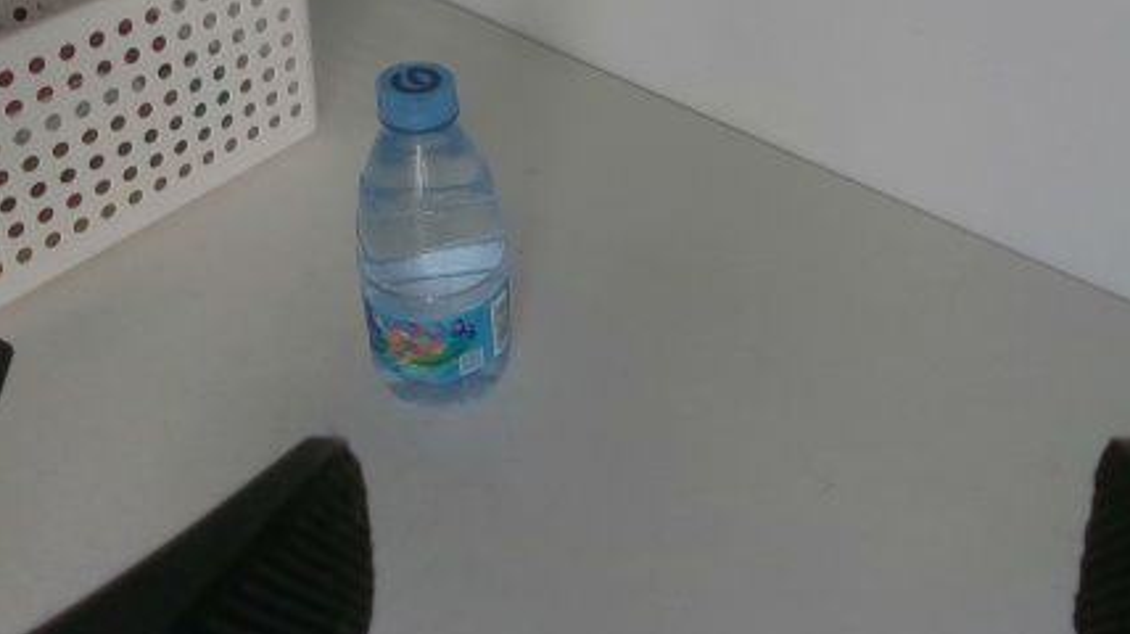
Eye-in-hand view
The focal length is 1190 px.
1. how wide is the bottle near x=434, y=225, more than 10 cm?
no
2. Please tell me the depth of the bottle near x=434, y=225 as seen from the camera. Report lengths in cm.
~49.9 cm
